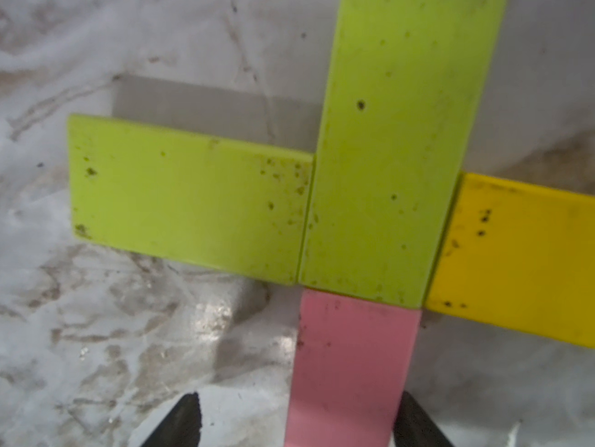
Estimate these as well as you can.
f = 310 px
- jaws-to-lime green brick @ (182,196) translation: left 0.03 m, then up 0.06 m, then forward 0.01 m
